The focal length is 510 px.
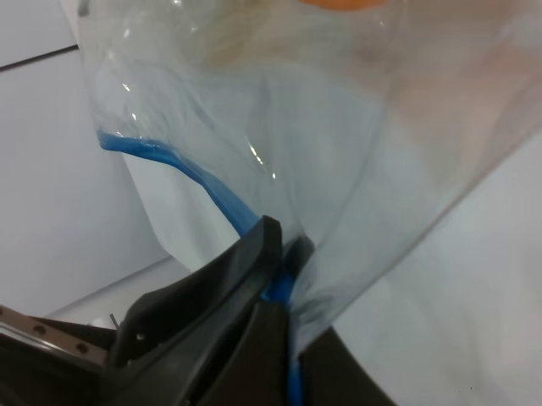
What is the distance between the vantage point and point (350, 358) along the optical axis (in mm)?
90

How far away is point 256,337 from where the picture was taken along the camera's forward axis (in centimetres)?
9.7

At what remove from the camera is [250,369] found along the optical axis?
3.41 inches

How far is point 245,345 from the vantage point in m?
0.094

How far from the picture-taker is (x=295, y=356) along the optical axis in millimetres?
96

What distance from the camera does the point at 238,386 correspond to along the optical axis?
82 millimetres

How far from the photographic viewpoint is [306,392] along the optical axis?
0.277 ft

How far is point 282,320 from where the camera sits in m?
0.103

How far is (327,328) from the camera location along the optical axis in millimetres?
101
